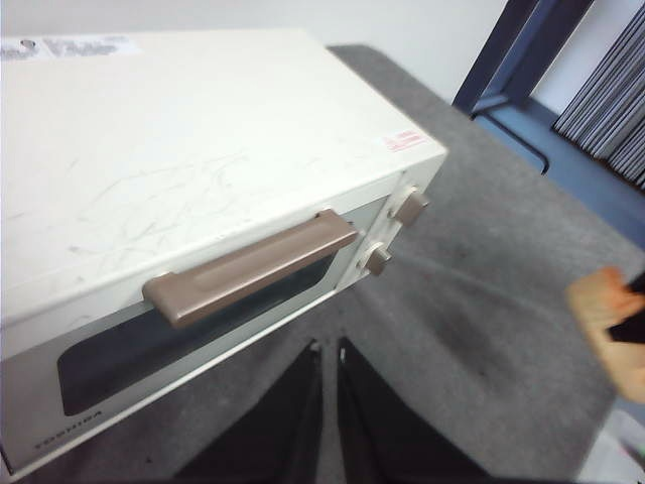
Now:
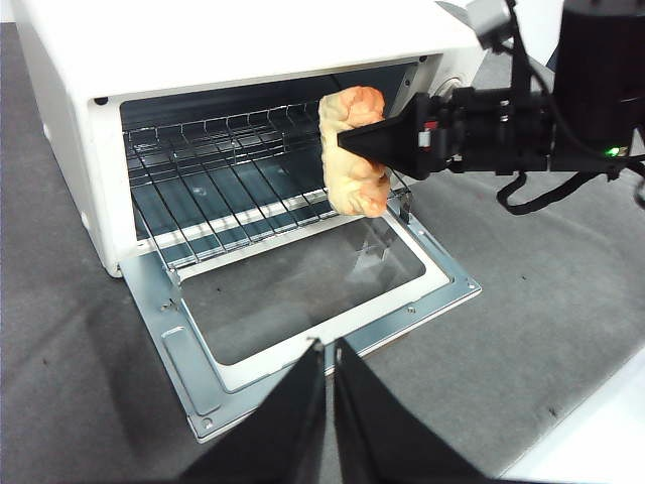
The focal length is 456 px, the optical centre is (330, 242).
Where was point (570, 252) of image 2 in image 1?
[516, 338]
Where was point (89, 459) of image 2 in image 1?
out of view
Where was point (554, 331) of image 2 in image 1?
[515, 439]
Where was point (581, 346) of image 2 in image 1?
[541, 452]
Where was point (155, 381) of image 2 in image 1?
out of view
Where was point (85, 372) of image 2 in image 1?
out of view
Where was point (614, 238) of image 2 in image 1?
[550, 314]
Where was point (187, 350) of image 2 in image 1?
out of view
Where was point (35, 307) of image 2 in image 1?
out of view
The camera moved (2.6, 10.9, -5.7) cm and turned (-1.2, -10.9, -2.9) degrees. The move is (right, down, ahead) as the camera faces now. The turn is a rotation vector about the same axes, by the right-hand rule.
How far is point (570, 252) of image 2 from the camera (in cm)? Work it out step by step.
Same point in image 1: (516, 338)
Lens distortion: small
Without the rotation = (516, 338) rotated by (1.2, 10.9, 2.9) degrees = (620, 350)
Shift in y = 350 - 252 = 98 px
Pixels from centre = 350 - 242 = 108 px
Depth = (focal length · move down - pixels from centre · move ahead) / shift = (456 · 10.9 - 108 · (-5.7)) / 98 = (4970.4 - (-615.6)) / 98 = 5586 / 98 = 57.0 cm
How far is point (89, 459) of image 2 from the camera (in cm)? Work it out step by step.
Same point in image 1: out of view, so can't triangulate
Depth ≈ 31.4 cm
